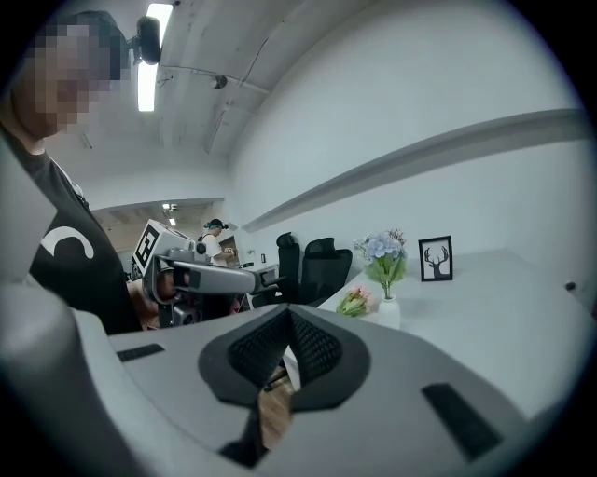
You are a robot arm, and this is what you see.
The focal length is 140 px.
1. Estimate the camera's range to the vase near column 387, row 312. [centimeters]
29.8 cm
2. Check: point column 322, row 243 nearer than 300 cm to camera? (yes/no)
Yes
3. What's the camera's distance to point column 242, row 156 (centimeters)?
213.3 cm
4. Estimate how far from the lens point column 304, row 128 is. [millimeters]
1158 mm
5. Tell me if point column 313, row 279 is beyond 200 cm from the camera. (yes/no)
No
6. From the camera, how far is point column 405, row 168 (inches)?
30.6 in
